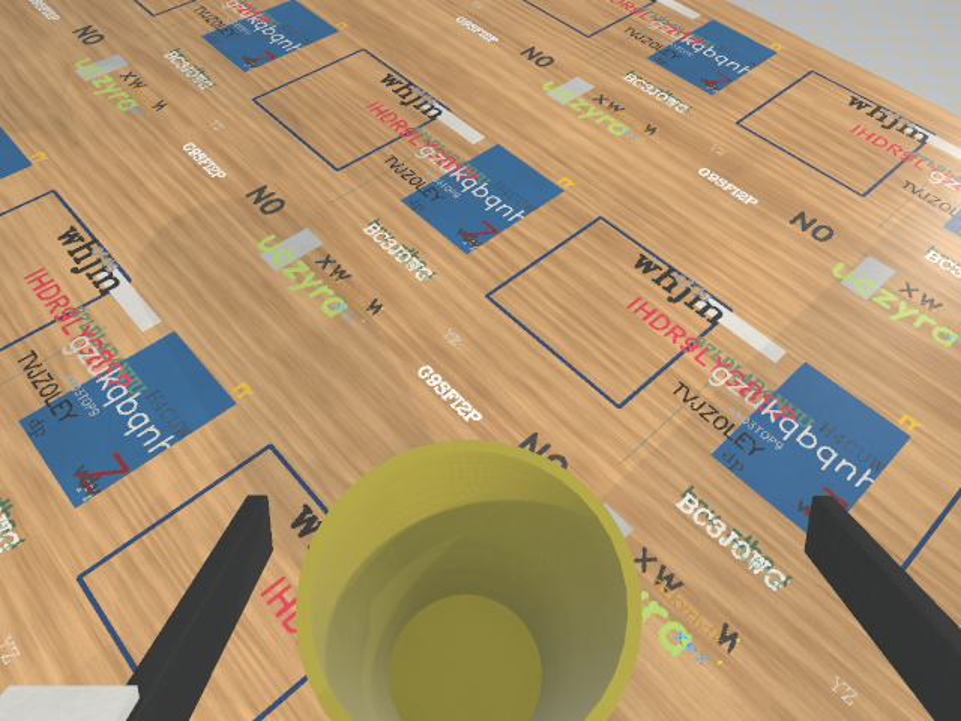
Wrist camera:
As viewed from the wrist camera, by how much is the cup above or below the gripper's line? Use a full sentence.
From the hand camera's perspective, the cup is offset from the gripper centerline by 2.8 in down.

Shift the hand to face point (244,293): how much over and up or down? Use a full sentence.
The end effector points straight at point (244,293) after shifting 4.2 in to the left and 0.0 in up.

Am I to the right of the cup, meaning I should slide left? (Y/N)
Y.

Current distance from fingertips to point (230,346)? Tell me briefly.
Point (230,346) lies roughly 7.6 in from the fingertips.

How far across, left or right, is point (861,125) from the jaws? Use a full sentence.
The off-center distance of point (861,125) from the gripper centerline is 7.3 in to the right.

Tell me whether the jaws would still fall short of the cup once pushed 7.8 in along their axis. (Y/N)
N.

